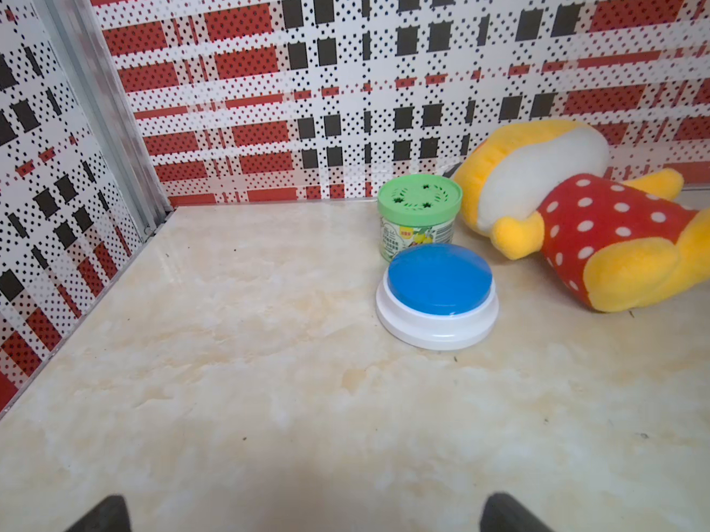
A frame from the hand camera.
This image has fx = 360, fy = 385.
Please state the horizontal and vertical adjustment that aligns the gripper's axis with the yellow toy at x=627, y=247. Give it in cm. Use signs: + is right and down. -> [19.4, -2.1]
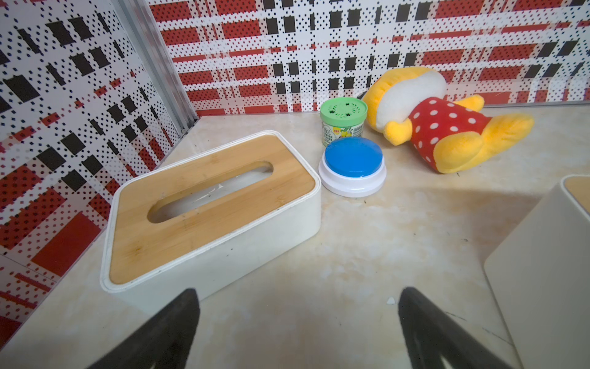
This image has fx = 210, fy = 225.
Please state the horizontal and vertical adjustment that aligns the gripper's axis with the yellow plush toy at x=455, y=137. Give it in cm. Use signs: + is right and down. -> [16.8, -2.8]
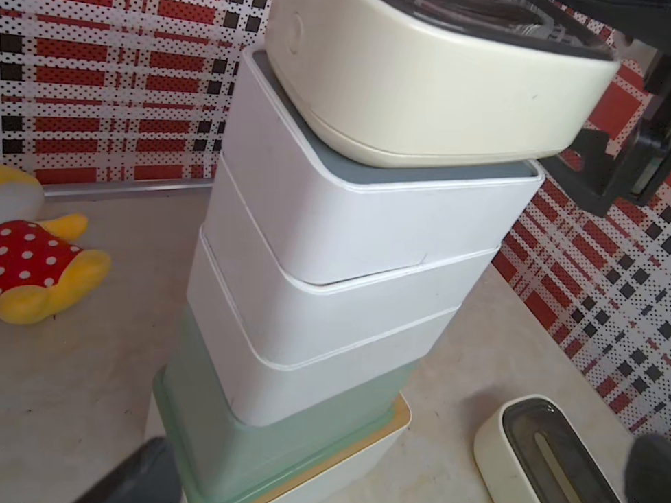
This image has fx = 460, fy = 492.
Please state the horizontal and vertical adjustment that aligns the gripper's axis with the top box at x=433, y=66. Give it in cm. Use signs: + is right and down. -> [1.3, -4.9]
